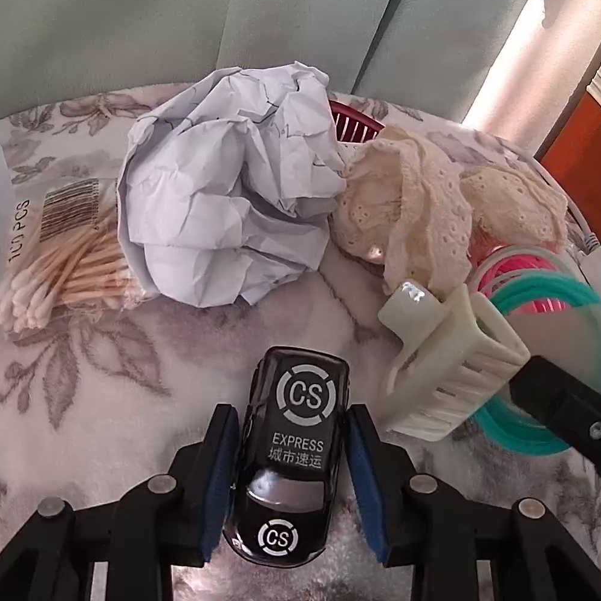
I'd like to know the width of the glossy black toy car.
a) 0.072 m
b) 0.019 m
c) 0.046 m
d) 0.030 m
d

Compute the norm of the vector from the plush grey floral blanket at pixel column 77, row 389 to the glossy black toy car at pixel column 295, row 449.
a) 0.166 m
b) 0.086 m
b

